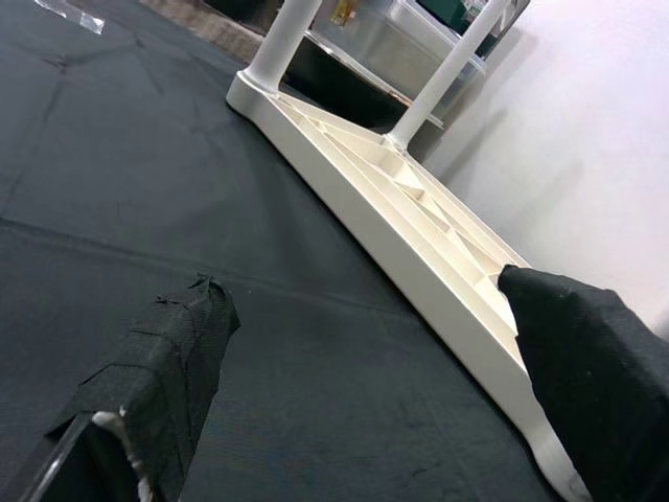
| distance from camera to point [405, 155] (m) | 0.771 |
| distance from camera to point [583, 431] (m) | 0.075 |
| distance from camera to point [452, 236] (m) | 0.533 |
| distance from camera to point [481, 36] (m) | 0.701 |
